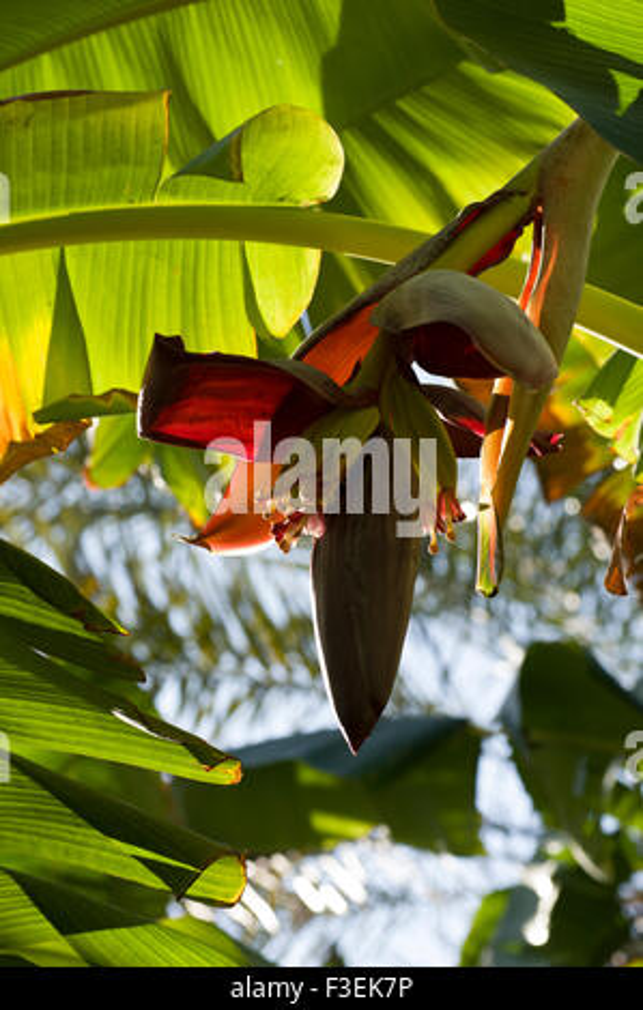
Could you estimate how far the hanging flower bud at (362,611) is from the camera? Around 111 cm
